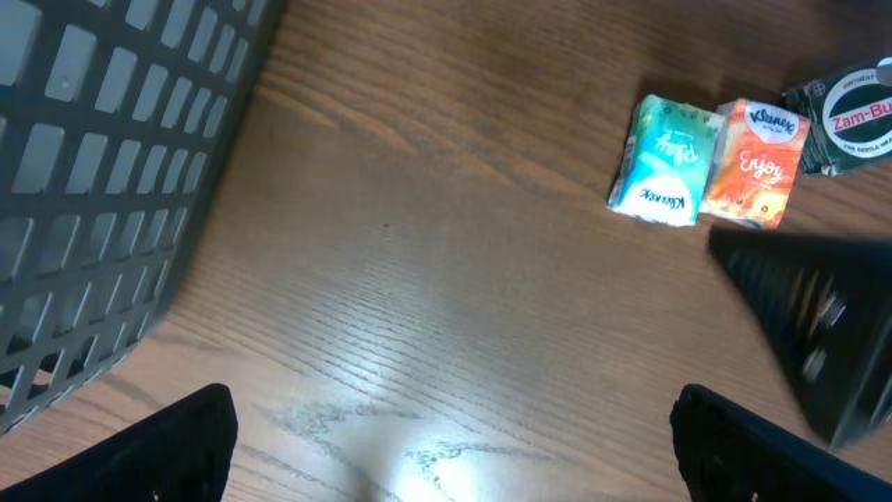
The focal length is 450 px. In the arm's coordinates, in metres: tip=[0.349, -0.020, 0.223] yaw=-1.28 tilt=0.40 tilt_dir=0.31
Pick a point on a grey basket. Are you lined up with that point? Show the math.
Grey basket: pixel (128, 74)
Going straight down, the gripper lands at: (451, 280)
Gap right in the image ≈ -0.132 m
Gap up in the image ≈ 0.100 m
Image right, in the arm's axes = (cos(yaw), sin(yaw)) = (cos(-1.28), sin(-1.28)) = (0.287, -0.958)
Image up, in the arm's axes = (-sin(yaw), cos(yaw)) = (0.958, 0.287)
Move = gap right × image right + gap up × image up = -0.132 × (0.287, -0.958) + 0.100 × (0.958, 0.287) = (0.058, 0.155) m
New position = tip + move = (0.349, -0.020) + (0.058, 0.155) = (0.407, 0.135) m
Length of the move = √(0.058² + 0.155²) = 0.165 m
Lined up (within 0.02 m)? 0.165 ≥ 0.02, so no
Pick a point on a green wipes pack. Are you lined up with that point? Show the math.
Green wipes pack: pixel (843, 99)
Going straight down, the gripper lands at: (451, 280)
Gap right in the image ≈ 0.249 m
Gap up in the image ≈ 0.123 m
Image right, in the arm's axes = (cos(yaw), sin(yaw)) = (cos(-1.28), sin(-1.28)) = (0.287, -0.958)
Image up, in the arm's axes = (-sin(yaw), cos(yaw)) = (0.958, 0.287)
Move = gap right × image right + gap up × image up = 0.249 × (0.287, -0.958) + 0.123 × (0.958, 0.287) = (0.189, -0.203) m
New position = tip + move = (0.349, -0.020) + (0.189, -0.203) = (0.538, -0.223) m
Length of the move = √(0.189² + (-0.203)²) = 0.277 m
Lined up (within 0.02 m)? 0.277 ≥ 0.02, so no
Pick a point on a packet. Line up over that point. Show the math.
Packet: pixel (671, 145)
Going straight down, the gripper lands at: (451, 280)
Gap right in the image ≈ 0.137 m
Gap up in the image ≈ 0.091 m
Image right, in the arm's axes = (cos(yaw), sin(yaw)) = (cos(-1.28), sin(-1.28)) = (0.287, -0.958)
Image up, in the arm's axes = (-sin(yaw), cos(yaw)) = (0.958, 0.287)
Move = gap right × image right + gap up × image up = 0.137 × (0.287, -0.958) + 0.091 × (0.958, 0.287) = (0.126, -0.105) m
New position = tip + move = (0.349, -0.020) + (0.126, -0.105) = (0.475, -0.125) m
Length of the move = √(0.126² + (-0.105)²) = 0.164 m
Lined up before moving (within 0.02 m)? 0.164 ≥ 0.02, so no
